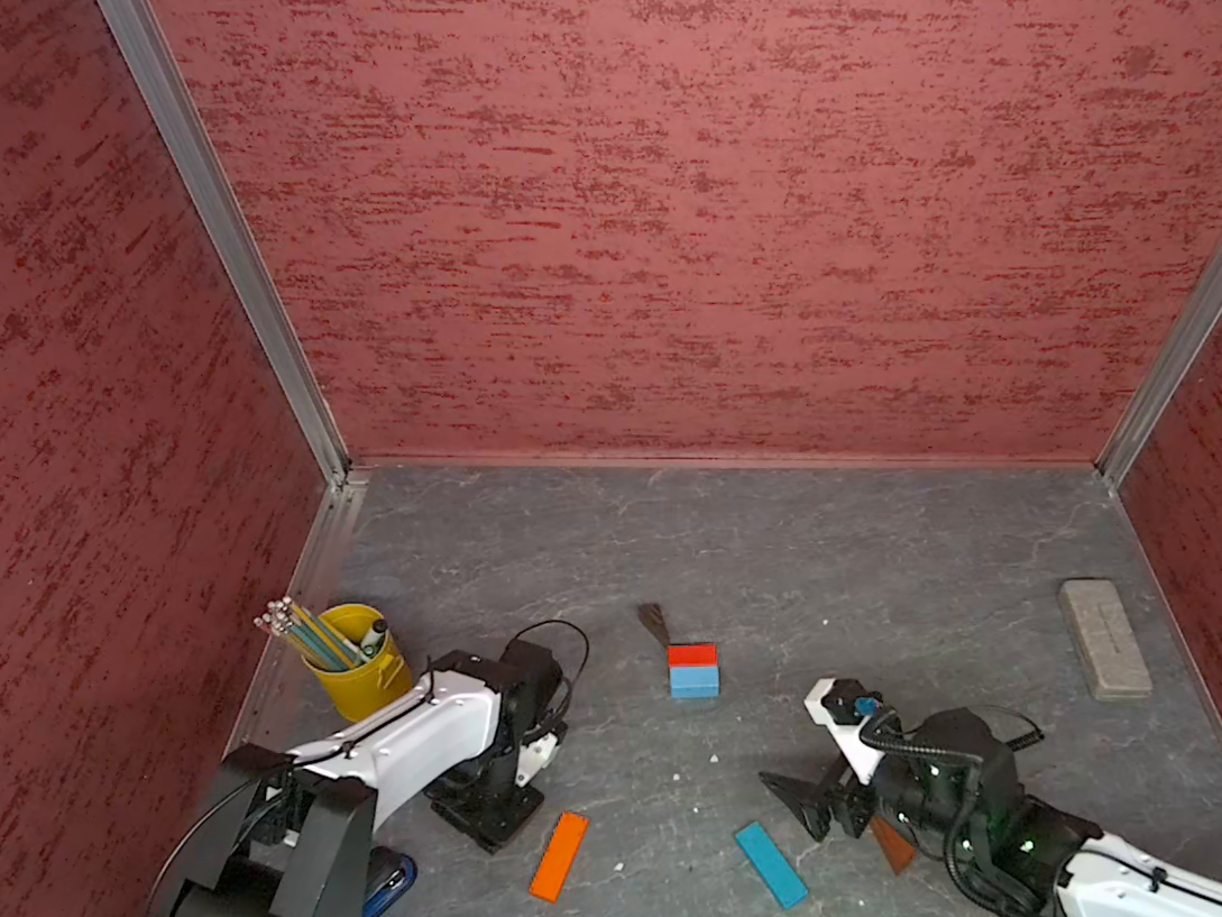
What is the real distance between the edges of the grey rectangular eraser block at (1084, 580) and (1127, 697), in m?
0.16
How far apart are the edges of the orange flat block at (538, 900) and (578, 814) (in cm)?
9.2
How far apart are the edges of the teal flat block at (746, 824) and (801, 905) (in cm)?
9.5
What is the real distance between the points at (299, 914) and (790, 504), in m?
0.87
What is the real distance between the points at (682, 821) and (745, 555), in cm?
38.5
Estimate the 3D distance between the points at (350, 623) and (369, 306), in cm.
42.0
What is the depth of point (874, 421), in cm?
119.6
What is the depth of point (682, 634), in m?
1.04
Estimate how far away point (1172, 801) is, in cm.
91.7
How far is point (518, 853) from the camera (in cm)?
86.8
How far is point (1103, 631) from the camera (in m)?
1.01
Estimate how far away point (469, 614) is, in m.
1.06
